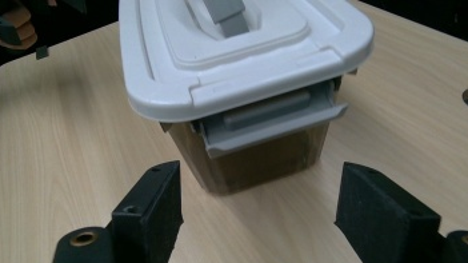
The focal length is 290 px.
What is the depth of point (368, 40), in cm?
17.8
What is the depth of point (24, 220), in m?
0.30
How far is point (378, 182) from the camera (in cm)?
8.3
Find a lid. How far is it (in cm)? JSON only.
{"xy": [199, 71], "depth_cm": 19.1}
